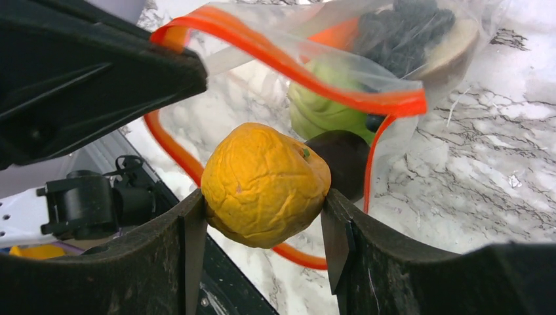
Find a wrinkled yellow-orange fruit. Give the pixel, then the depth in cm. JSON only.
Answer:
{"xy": [262, 181], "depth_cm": 11.1}

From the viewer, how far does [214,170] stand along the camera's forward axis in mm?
122

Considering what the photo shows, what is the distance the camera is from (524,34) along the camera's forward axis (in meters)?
0.25

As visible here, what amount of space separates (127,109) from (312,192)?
0.281ft

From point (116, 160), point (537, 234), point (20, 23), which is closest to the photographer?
point (20, 23)

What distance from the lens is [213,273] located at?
1.326ft

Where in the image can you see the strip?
(294,66)

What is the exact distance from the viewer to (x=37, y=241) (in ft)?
1.08

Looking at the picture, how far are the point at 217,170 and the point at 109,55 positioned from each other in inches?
2.29

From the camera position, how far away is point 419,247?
0.235 feet

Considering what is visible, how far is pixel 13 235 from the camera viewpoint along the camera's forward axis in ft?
1.04

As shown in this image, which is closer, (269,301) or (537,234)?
(537,234)

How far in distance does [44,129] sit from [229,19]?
0.09 metres

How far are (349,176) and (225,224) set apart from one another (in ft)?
0.40

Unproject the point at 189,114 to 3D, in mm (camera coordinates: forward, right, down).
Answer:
(444, -141, -70)

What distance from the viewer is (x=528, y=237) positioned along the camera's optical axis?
239mm

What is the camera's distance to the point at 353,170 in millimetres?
218

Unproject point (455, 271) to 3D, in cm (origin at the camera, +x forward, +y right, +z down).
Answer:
(4.2, 2.6, 1.7)

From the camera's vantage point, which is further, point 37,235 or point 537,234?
point 37,235
